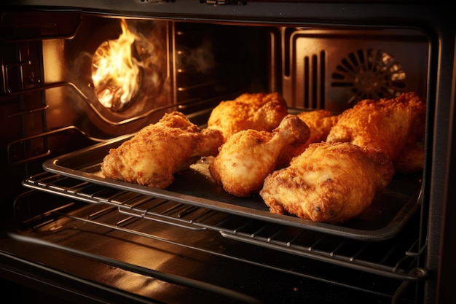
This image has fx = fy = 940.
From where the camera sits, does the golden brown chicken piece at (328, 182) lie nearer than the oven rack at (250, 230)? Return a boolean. True
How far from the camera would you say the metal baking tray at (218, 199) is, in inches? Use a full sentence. Along the camera's viewing axis, the metal baking tray at (218, 199) is 40.2 in out.
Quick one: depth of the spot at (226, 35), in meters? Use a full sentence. The spot at (226, 35) appears at a camera distance of 1.301 m.
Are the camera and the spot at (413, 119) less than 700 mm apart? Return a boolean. False
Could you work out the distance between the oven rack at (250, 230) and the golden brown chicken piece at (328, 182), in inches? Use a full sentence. Measured in 3D, the distance from the oven rack at (250, 230) to the golden brown chicken piece at (328, 182) is 7.0 in.
